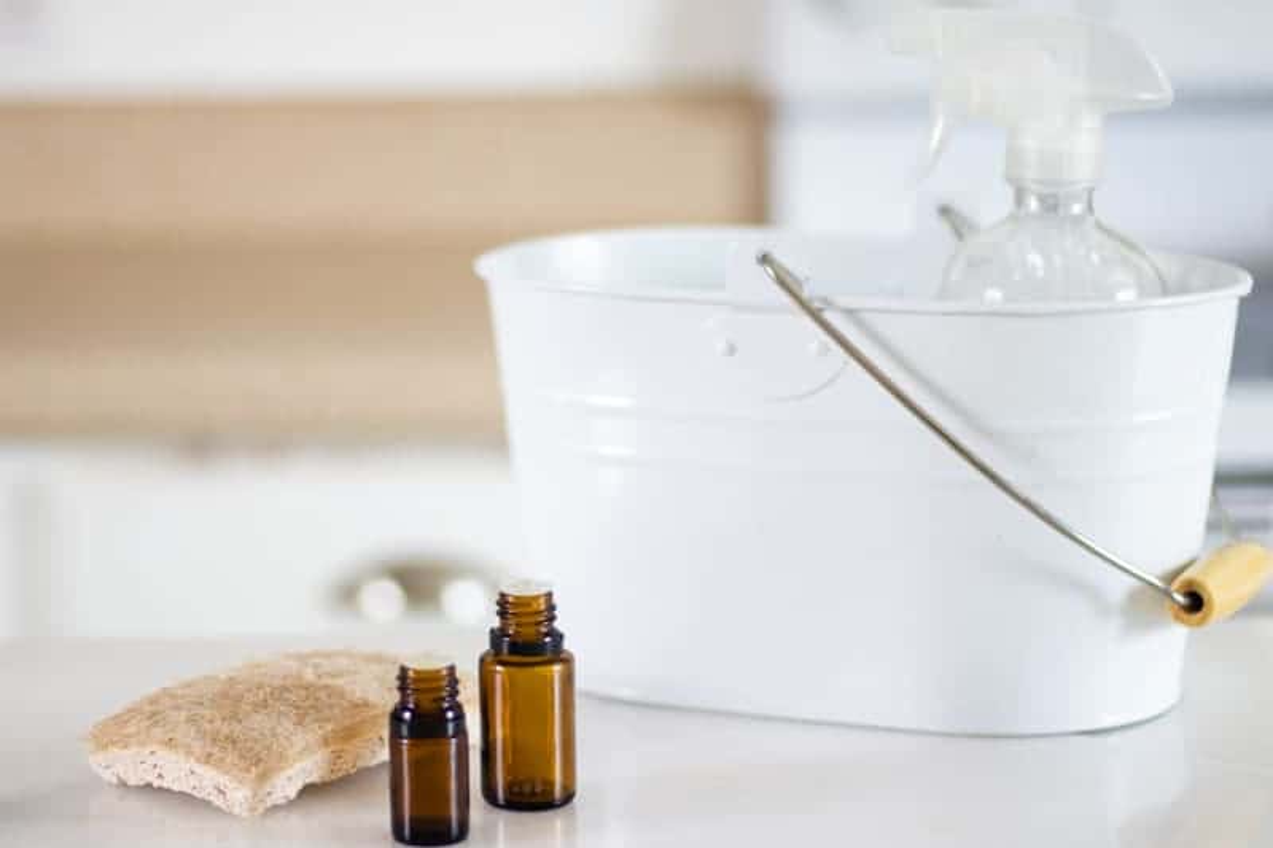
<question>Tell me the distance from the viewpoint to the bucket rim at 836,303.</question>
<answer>41.4 inches</answer>
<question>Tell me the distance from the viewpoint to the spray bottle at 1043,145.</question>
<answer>43.1 inches</answer>
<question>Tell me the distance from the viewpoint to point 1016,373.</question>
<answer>41.6 inches</answer>
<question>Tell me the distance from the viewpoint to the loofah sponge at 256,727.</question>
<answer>40.5 inches</answer>
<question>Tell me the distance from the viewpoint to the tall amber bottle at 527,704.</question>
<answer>39.9 inches</answer>
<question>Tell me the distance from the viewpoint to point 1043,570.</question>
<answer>42.5 inches</answer>
